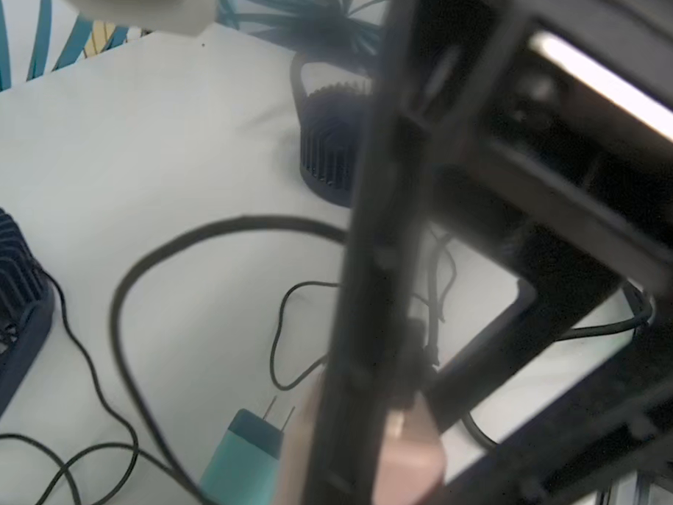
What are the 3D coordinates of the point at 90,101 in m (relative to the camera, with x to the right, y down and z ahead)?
(-0.289, -0.167, 0.599)

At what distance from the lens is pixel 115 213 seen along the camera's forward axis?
17.95 inches

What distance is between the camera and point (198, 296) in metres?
0.393

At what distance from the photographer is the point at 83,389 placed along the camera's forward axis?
330 mm

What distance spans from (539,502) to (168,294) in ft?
1.202

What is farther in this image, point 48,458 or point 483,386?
point 48,458

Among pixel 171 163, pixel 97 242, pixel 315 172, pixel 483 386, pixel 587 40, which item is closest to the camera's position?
pixel 587 40

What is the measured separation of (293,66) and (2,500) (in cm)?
55.9

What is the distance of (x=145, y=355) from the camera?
1.151 feet

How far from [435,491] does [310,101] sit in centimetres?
46.6

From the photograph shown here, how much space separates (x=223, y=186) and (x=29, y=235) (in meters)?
0.171

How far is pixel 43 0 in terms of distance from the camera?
63.5 cm

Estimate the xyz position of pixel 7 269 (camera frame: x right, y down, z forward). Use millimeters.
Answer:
(-211, 11, 324)

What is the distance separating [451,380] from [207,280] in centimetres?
31.8

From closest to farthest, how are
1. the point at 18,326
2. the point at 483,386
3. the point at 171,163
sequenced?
the point at 483,386, the point at 18,326, the point at 171,163

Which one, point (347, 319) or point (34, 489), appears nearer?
point (347, 319)

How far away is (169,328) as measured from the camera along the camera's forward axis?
1.210ft

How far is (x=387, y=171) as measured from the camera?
57 millimetres

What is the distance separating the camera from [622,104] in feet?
0.163

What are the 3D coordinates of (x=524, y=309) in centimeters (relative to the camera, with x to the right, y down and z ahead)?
(4.5, 1.3, 11.7)

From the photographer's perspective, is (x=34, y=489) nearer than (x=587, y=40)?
No

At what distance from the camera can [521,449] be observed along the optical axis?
6.5 centimetres
